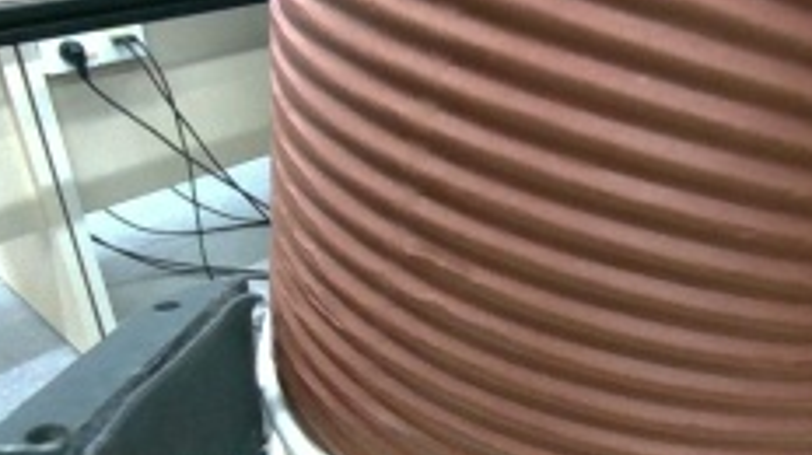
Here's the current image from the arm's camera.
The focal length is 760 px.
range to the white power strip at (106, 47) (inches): 49.9
